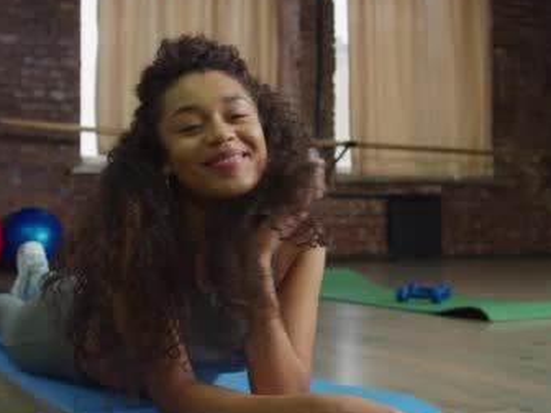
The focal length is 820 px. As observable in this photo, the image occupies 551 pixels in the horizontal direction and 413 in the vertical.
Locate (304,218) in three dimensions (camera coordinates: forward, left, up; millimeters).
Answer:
(1320, -45, -20)

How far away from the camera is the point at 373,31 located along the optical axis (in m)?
5.99

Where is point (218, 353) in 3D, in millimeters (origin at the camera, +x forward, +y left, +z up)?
(1375, 95, -246)

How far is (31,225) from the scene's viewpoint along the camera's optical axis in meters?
4.42

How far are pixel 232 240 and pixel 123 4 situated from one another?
13.6ft

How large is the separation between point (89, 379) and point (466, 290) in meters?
2.44

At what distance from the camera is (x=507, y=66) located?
673 cm

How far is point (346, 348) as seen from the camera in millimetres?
2151

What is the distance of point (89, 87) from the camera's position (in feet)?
16.7

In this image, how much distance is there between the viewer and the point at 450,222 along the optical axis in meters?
6.42

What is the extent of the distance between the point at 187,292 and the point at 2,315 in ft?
3.07

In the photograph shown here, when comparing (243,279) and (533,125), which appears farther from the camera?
(533,125)

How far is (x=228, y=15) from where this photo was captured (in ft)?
17.8

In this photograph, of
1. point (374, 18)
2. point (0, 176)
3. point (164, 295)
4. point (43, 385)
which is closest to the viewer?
point (164, 295)

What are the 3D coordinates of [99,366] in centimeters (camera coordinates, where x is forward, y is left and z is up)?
(140, 30, -28)

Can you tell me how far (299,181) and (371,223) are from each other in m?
4.80

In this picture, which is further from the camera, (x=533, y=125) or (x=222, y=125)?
(x=533, y=125)

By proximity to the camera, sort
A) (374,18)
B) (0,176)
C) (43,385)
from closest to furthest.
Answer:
1. (43,385)
2. (0,176)
3. (374,18)

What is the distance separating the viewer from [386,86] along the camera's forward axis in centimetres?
604

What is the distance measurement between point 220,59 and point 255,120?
115mm

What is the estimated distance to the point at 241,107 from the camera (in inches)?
49.7

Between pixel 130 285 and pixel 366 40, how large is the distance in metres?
5.02

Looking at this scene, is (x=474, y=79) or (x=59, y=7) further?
(x=474, y=79)
